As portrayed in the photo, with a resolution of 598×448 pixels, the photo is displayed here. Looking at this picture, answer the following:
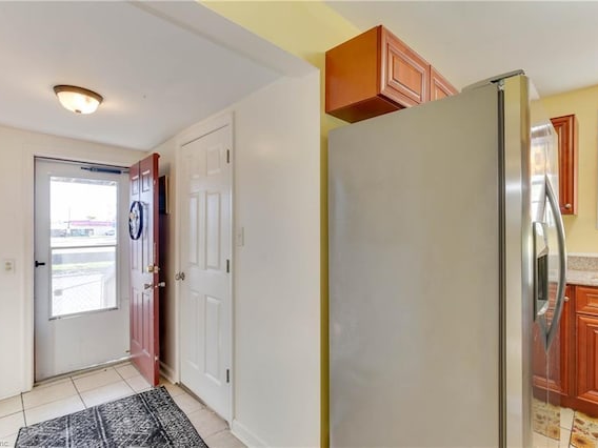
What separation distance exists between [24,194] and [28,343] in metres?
1.28

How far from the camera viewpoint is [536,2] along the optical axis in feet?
4.67

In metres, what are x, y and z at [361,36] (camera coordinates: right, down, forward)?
(0.28, -0.83, 1.36)

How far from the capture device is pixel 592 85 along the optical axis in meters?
2.31

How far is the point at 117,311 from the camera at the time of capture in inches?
132

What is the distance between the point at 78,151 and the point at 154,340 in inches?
75.5

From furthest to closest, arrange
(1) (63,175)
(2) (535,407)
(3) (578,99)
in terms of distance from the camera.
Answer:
(1) (63,175) > (3) (578,99) > (2) (535,407)

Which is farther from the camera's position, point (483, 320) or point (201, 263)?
point (201, 263)

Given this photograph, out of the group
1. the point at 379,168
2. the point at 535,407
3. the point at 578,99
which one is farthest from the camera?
the point at 578,99

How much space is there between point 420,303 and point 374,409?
0.49 metres

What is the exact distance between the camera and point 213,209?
2.31m

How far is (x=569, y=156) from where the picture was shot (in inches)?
92.7

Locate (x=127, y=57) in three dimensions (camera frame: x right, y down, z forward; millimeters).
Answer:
(-849, -830, 1568)

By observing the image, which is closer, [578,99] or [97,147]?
[578,99]

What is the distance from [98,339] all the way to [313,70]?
10.9ft

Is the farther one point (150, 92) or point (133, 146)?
point (133, 146)

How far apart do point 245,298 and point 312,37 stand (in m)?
1.50

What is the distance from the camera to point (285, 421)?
65.4 inches

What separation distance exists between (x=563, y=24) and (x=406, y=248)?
1.59 meters

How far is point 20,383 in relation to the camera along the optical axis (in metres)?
2.68

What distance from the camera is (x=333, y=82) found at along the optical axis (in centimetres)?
148

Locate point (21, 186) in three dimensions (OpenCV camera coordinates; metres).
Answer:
(-2.36, -0.32, 2.71)

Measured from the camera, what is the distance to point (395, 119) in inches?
44.7
